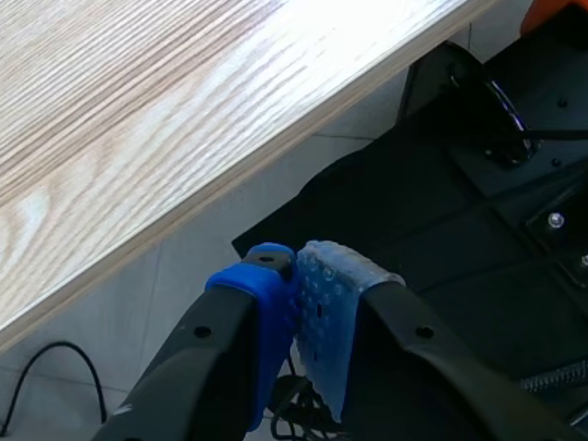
* **true distance pixel x=12, y=102 to the blue moulded cap located at x=274, y=311:** 0.15 metres
* **sensor-to-blue moulded cap located at x=274, y=311 distance:** 0.11 metres
* **measured depth of pixel x=12, y=102:** 0.21 metres
* **pixel x=404, y=241 behind pixel x=334, y=48 (depth):** 0.21 metres
* **pixel x=26, y=150 distance from viewpoint:** 0.20 metres
* **estimated depth of pixel x=528, y=109:** 0.42 metres
